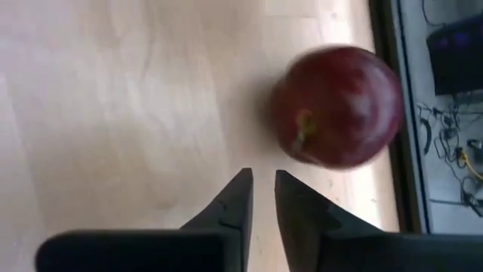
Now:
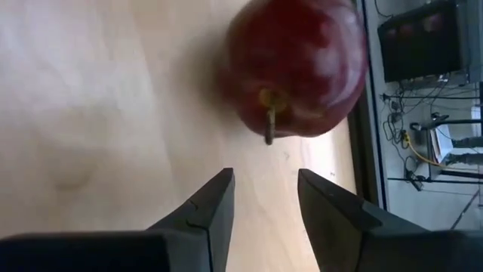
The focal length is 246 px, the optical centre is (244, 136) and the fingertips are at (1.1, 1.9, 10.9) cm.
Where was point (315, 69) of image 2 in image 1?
[351, 111]
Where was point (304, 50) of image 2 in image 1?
[341, 95]
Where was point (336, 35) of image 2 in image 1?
[367, 85]
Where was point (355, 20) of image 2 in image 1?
[383, 74]
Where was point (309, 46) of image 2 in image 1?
[346, 93]
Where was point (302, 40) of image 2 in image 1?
[339, 88]
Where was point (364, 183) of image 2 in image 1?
[406, 208]
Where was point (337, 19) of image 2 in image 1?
[368, 73]
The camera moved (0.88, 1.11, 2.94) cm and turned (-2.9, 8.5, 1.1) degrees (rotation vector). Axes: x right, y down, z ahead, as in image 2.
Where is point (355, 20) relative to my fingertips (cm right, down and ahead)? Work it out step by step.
In image 1: (383, 74)
Lens distortion: small
With the camera's turn undone = (383, 74) rotated by (2.9, -8.5, -1.1) degrees = (339, 63)
Disparity in y = 63 - 20 = 43 px
Pixels from centre = 63 - 136 = -73 px
Depth = (focal length · move down - pixels from centre · move ahead) / disparity = (246 · 1.11 - (-73) · 2.94) / 43 = (273.06 - (-214.62)) / 43 = 487.68 / 43 = 11.3 cm
Right of the camera = (x - centre x) · depth / focal length = (355 - 244) · 11.3 / 246 = 5.1 cm
Down from the camera = (y - centre y) · depth / focal length = (20 - 136) · 11.3 / 246 = -5.3 cm
Offset = (right, down, depth) - fingertips = (5.1, -5.3, 11.3) - (1.1, 1.9, 10.9) = (4.0, -7.2, 0.4) cm
Between the fingers? no
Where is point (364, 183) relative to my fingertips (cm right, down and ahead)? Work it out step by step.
In image 1: (406, 208)
Lens distortion: small
With the camera's turn undone = (406, 208) rotated by (2.9, -8.5, -1.1) degrees = (357, 187)
Disparity in x = 357 - 364 = -7 px, too small to triangulate
Estimated depth ≈ 21.6 cm
Right of the camera ≈ 10.7 cm
Down from the camera ≈ 4.2 cm
Offset = (right, down, depth) - fingertips = (10.7, 4.2, 21.6) - (1.1, 1.9, 10.9) = (9.6, 2.3, 10.7) cm
Between the fingers? no
